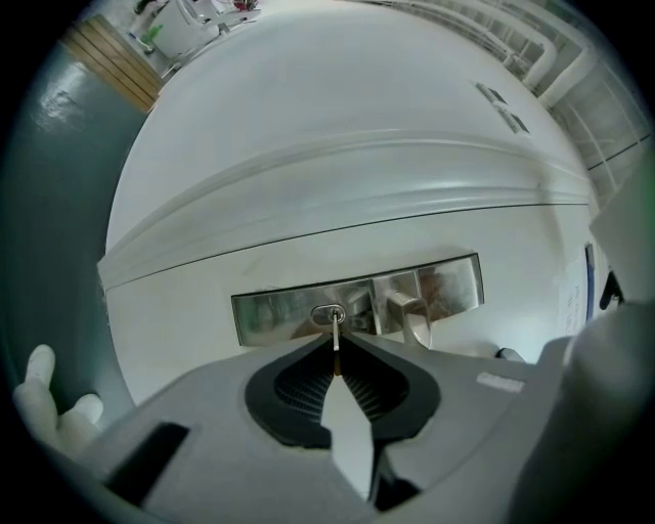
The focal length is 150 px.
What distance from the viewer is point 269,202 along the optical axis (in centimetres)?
16.7

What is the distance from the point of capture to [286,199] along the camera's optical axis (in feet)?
0.55

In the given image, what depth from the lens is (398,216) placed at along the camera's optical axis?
6.61 inches

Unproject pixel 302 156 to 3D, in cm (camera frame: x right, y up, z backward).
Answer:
(-3.2, 12.5, -16.3)

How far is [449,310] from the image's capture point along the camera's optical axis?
154 mm

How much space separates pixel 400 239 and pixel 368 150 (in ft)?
0.37

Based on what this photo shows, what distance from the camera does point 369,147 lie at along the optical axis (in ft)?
0.51

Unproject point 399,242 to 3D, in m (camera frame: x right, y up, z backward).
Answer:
(0.080, 0.022, -0.166)

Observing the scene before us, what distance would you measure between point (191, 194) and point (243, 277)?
0.488 feet

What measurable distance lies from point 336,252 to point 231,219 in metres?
0.14

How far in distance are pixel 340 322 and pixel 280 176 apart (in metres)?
0.18

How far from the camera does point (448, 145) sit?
0.496ft

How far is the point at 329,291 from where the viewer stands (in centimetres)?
16.0

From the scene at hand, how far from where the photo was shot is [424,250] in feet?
0.54

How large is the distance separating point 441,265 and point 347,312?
12.3cm

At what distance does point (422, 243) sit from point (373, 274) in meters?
0.07

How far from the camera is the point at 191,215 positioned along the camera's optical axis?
0.17 metres

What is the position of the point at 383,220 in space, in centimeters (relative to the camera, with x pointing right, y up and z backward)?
(6.2, 4.6, -16.9)
